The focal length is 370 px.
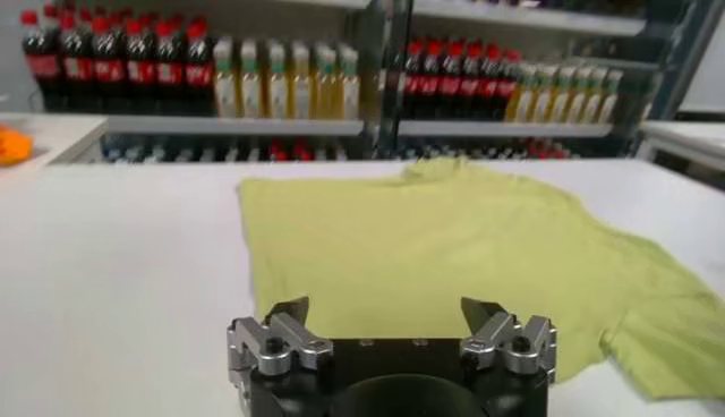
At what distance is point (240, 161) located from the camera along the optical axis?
47.04 inches

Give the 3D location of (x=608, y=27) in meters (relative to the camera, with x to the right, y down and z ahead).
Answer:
(0.813, -0.615, 1.221)

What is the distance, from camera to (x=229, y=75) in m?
1.024

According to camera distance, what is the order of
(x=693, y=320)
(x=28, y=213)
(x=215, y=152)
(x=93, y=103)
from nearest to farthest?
1. (x=693, y=320)
2. (x=28, y=213)
3. (x=93, y=103)
4. (x=215, y=152)

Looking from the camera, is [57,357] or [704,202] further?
[704,202]

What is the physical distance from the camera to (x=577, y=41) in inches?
61.25

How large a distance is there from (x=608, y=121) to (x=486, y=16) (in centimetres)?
68.8

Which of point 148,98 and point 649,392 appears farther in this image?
point 148,98

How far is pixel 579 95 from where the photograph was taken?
52.37 inches

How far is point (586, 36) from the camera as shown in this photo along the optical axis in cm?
153.1

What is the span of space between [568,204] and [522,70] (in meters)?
0.835

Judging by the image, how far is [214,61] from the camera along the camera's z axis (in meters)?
1.011

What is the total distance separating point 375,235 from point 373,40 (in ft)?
2.553

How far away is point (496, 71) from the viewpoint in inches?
48.02

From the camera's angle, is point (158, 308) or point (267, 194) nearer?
point (158, 308)

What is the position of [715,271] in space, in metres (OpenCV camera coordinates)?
(0.451, 0.073, 0.473)

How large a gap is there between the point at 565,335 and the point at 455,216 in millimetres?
222

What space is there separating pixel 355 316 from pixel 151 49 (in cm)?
96.6

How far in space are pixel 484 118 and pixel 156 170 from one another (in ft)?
3.491

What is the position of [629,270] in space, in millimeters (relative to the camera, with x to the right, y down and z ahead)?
(325, 68, 452)

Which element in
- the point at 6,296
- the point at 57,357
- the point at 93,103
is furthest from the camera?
the point at 93,103

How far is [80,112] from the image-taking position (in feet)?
3.190

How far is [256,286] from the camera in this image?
363 mm
